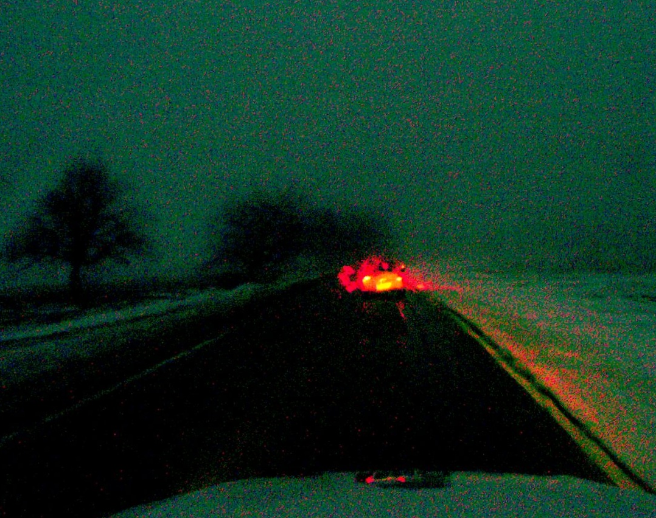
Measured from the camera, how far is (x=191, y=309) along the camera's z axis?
61.4ft

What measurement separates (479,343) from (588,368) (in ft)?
8.65

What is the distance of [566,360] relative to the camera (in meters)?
7.85

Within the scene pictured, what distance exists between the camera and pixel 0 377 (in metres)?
8.24

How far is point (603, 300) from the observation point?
66.2 feet

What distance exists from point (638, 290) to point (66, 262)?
25.4m

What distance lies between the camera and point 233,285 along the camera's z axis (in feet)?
107

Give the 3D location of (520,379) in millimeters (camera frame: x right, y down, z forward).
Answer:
(2308, 1398, 6737)

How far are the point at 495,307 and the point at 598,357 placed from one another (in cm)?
813

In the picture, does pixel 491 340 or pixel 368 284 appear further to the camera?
pixel 368 284

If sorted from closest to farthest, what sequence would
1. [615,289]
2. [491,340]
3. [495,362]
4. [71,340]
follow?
[495,362] < [491,340] < [71,340] < [615,289]

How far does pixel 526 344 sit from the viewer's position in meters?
9.07

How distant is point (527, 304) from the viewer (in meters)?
18.6

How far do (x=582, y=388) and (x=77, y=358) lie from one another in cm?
723

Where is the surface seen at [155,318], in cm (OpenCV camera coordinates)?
(-435, 155, 1614)

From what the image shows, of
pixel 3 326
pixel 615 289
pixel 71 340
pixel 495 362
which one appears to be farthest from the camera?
pixel 615 289

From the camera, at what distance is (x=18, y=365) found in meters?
9.39

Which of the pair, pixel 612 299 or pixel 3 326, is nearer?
pixel 3 326

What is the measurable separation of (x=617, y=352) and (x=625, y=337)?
248cm

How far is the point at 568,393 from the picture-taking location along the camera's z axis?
20.0 ft

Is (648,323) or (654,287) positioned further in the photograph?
(654,287)

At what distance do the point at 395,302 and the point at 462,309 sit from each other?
566cm

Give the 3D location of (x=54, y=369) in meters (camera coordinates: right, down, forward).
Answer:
(-3.65, 1.50, 8.64)
